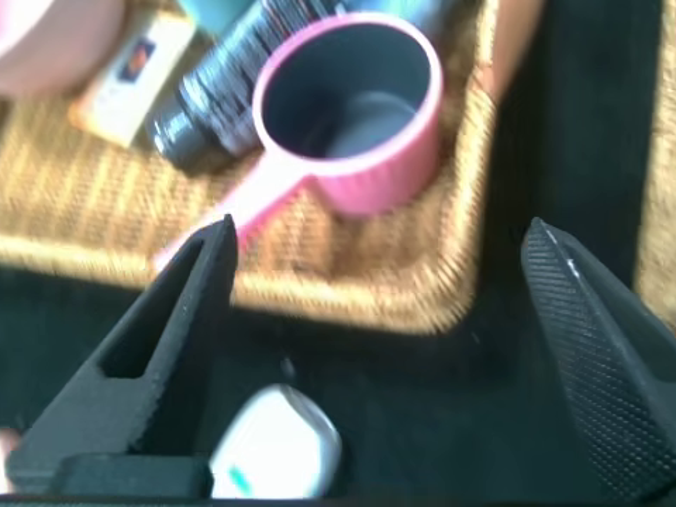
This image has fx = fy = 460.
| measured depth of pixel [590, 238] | 21.2 centimetres |
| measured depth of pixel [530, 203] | 22.7 centimetres |
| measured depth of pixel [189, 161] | 25.2 centimetres |
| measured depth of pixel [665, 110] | 20.9 centimetres |
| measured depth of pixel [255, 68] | 24.1 centimetres |
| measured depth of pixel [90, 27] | 29.4 centimetres |
